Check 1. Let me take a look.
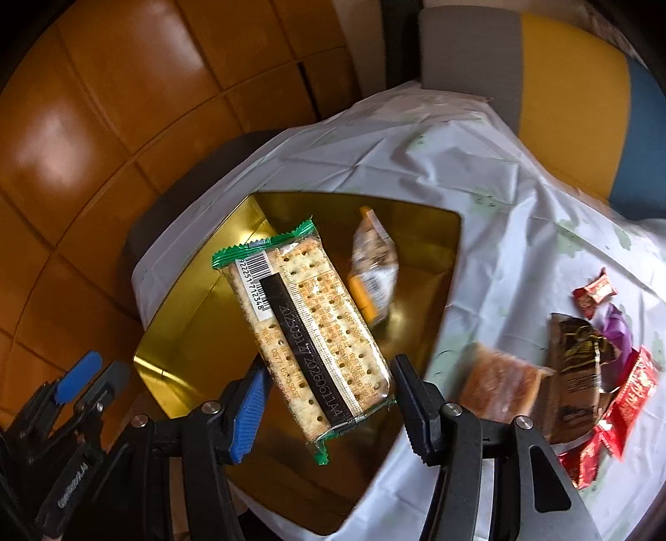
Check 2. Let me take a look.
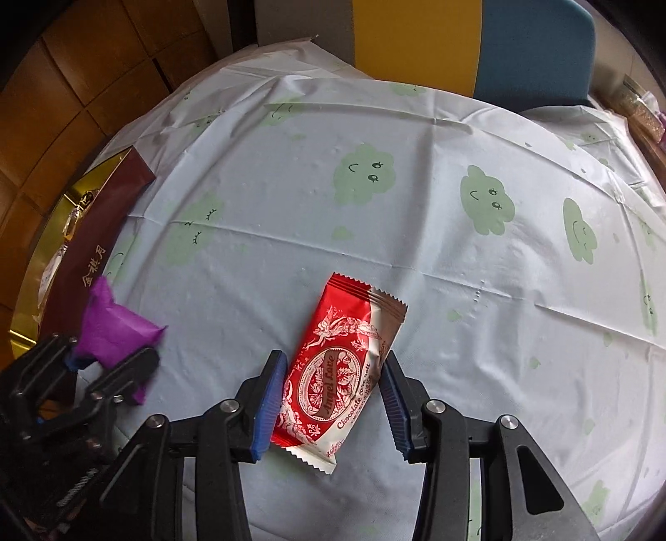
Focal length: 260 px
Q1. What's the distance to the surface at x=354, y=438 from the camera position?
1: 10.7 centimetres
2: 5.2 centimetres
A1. 1

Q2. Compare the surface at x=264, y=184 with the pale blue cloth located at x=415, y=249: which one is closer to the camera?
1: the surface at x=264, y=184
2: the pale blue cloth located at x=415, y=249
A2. 2

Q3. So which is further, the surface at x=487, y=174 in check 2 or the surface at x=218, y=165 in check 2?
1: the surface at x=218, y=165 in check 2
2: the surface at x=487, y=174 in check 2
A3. 1

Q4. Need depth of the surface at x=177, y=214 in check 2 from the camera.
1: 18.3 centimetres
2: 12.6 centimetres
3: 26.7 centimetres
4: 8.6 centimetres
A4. 1

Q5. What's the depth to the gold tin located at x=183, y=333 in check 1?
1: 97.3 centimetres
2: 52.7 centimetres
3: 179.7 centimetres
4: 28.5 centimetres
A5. 4

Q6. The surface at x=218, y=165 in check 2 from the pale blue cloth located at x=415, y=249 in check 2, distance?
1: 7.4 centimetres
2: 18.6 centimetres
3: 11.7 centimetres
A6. 2

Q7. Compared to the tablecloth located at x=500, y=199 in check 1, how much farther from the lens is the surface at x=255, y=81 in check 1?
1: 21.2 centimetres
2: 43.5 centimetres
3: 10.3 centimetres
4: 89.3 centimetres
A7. 2

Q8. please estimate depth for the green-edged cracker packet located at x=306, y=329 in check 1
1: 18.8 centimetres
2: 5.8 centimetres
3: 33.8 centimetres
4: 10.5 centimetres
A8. 4

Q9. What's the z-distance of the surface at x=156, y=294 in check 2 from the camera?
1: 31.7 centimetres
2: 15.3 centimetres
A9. 2

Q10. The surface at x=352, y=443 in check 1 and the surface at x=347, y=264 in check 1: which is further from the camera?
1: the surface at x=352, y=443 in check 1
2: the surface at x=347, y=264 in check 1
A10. 2

